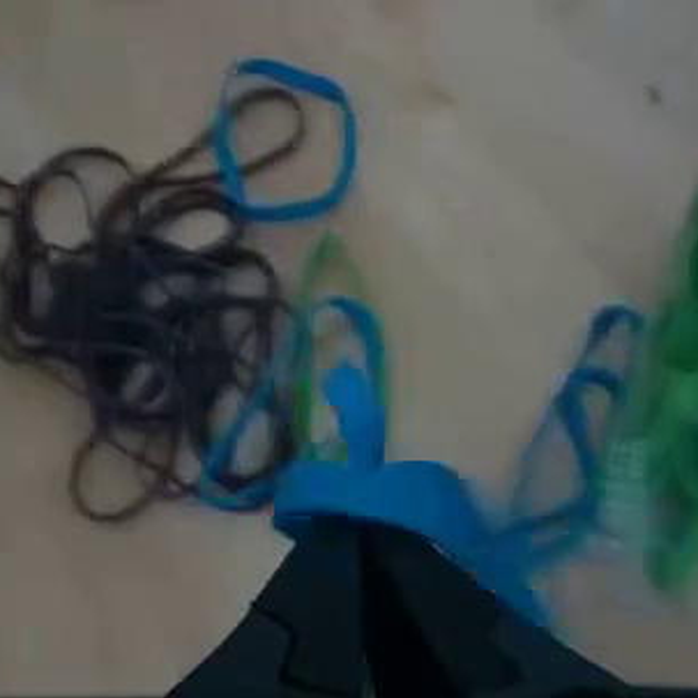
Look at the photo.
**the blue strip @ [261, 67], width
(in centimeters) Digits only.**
5.1

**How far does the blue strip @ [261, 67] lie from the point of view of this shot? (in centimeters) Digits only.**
27.7

